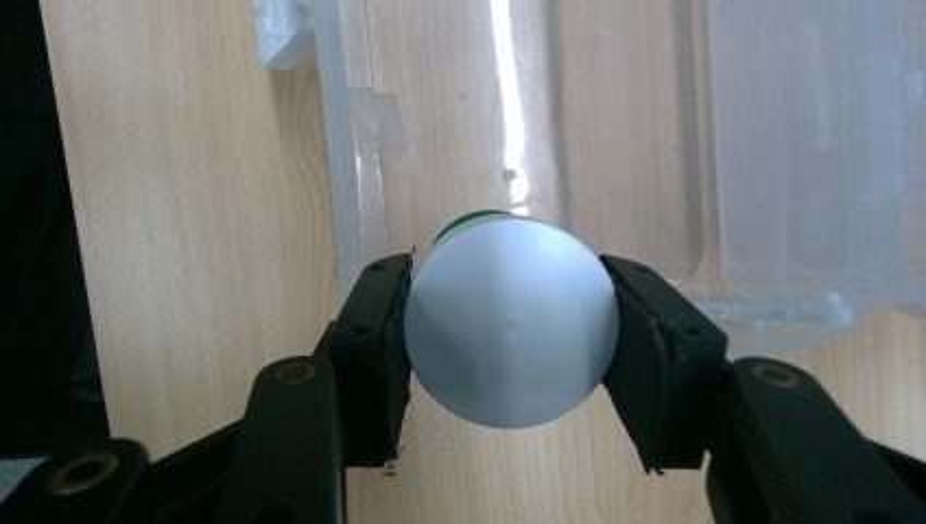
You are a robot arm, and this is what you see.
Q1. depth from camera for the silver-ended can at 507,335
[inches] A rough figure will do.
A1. 3 in

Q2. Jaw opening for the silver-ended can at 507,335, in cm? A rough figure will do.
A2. 4 cm

